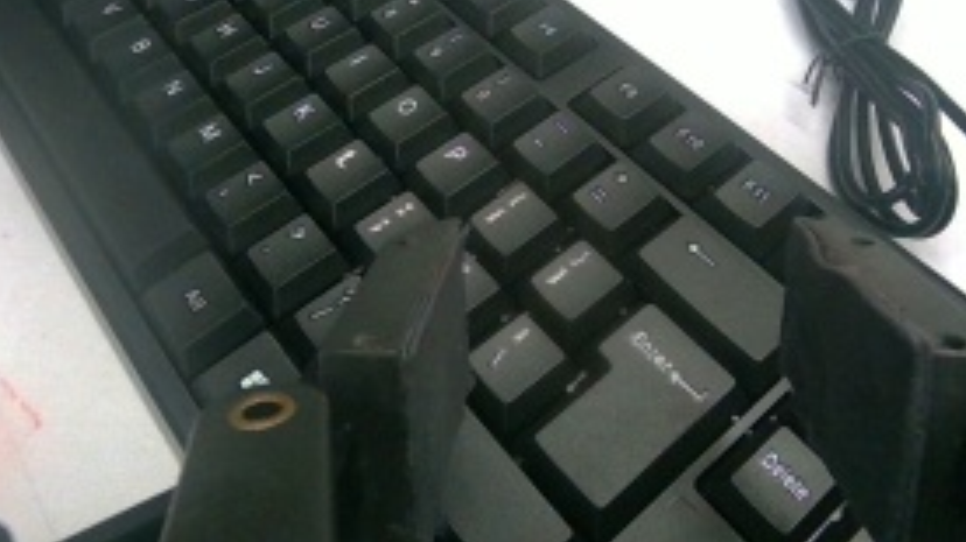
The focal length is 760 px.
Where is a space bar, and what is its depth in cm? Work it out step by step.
Position in the image: (120, 190)
Opposite edges: (49, 148), (107, 110)
Size in pixels = sqrt((107 - 49)**2 + (148 - 110)**2) = 69 px
True size ~ 1.5 cm
Depth = focal length * true size / size in pixels = 760 * 1.5 / 69 = 16.5 cm
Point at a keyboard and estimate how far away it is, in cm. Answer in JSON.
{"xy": [278, 71], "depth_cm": 17.9}
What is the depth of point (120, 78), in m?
0.180
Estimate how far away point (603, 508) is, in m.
0.122
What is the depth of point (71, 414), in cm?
15.3
